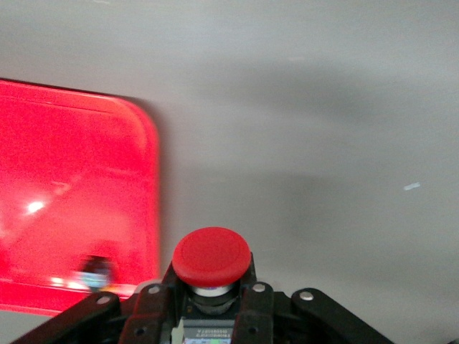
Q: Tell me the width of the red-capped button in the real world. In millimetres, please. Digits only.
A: 37
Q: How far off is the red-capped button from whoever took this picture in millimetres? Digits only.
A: 128
